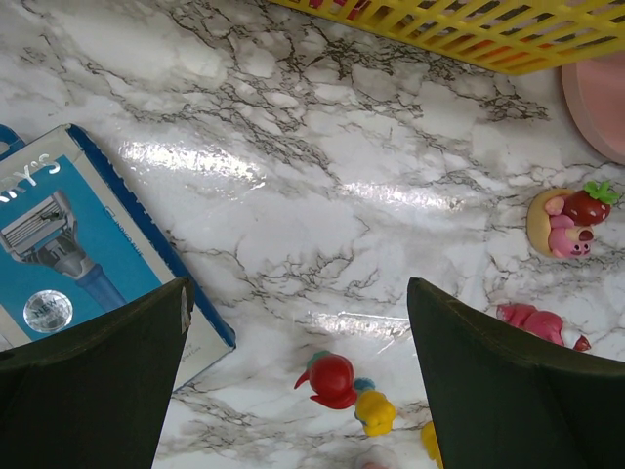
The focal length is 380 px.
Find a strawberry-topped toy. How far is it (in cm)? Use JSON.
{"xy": [562, 215], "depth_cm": 31.5}
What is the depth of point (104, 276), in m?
0.26
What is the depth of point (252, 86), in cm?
29.1
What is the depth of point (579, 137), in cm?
34.6
